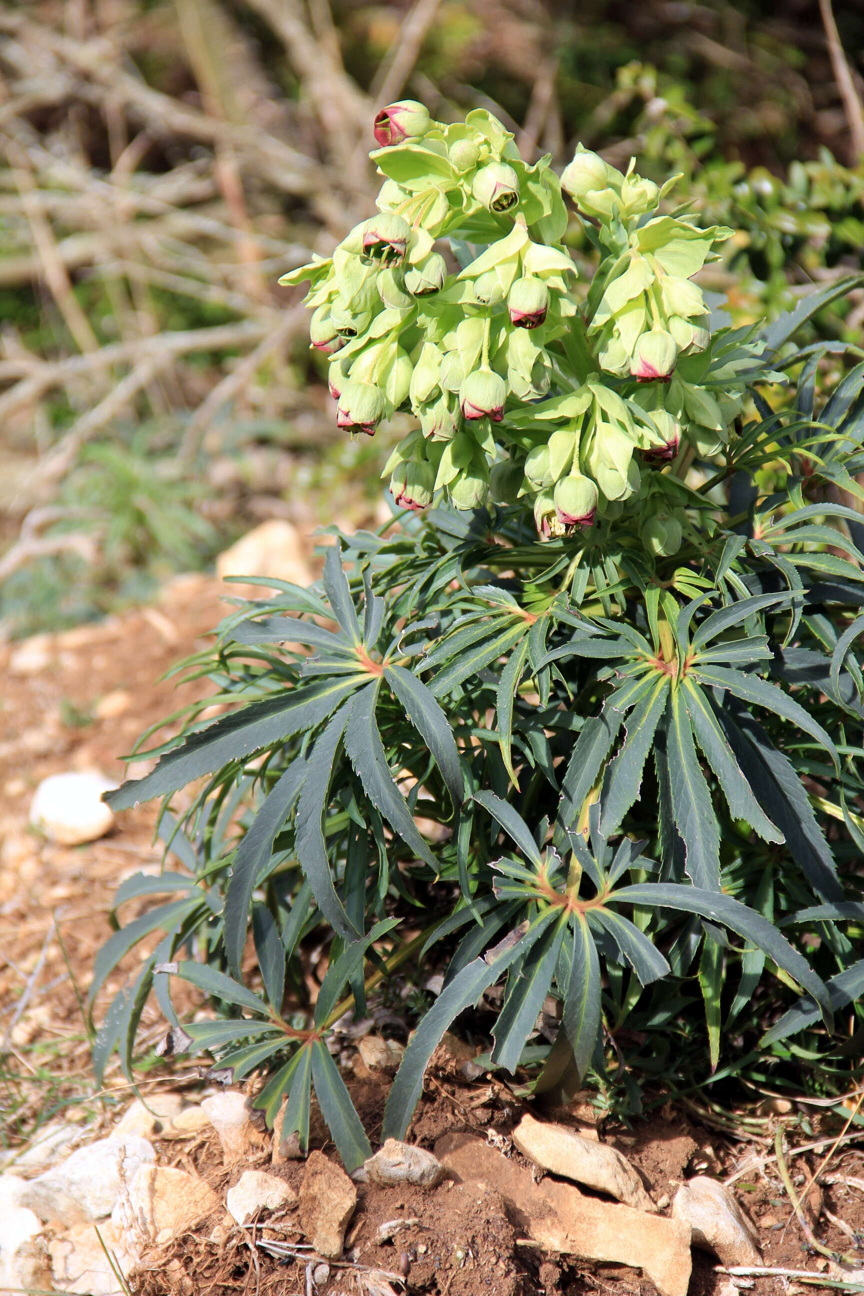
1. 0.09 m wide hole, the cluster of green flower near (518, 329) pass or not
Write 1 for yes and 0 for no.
0
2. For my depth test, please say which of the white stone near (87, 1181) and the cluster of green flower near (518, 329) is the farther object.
white stone
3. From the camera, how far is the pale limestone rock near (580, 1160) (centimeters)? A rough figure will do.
67
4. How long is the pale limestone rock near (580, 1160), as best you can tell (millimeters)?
74
